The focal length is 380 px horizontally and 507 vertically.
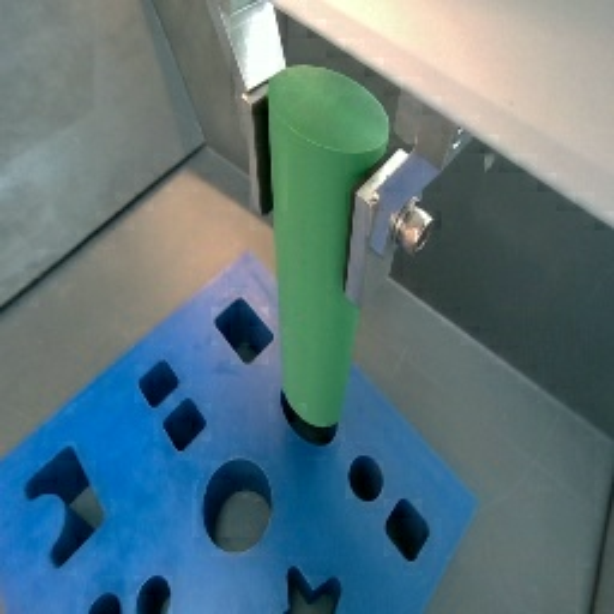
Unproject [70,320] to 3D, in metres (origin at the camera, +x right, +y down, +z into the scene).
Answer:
(-0.215, 0.010, 0.348)

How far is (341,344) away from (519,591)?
0.211m

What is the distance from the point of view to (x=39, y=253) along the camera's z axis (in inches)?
14.53

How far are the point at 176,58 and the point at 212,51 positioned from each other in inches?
3.10

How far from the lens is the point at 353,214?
0.383ft

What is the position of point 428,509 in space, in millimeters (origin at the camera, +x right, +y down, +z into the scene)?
(80, 96, 234)

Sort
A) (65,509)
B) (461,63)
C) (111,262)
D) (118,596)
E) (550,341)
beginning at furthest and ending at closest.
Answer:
1. (111,262)
2. (550,341)
3. (65,509)
4. (118,596)
5. (461,63)

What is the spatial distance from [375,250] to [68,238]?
37.6 cm

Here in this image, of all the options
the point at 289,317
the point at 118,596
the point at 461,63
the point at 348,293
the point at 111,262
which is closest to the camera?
the point at 461,63

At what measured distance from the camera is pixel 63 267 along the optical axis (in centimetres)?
37.9

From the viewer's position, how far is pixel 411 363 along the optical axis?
0.342m

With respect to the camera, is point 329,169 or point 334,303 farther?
point 334,303

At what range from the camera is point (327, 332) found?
0.162 metres

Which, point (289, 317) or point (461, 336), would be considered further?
point (461, 336)

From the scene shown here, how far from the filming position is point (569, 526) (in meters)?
0.281

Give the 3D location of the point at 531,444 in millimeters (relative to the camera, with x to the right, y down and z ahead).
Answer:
(193, 87, 310)

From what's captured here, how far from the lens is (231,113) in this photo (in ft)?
1.395

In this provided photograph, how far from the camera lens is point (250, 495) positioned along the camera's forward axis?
0.919 ft

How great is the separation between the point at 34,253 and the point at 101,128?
12.3 cm

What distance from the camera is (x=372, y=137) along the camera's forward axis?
0.113m

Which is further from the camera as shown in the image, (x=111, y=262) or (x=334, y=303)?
(x=111, y=262)

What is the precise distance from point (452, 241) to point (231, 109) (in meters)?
0.261

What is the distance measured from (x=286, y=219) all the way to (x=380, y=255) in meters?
0.035
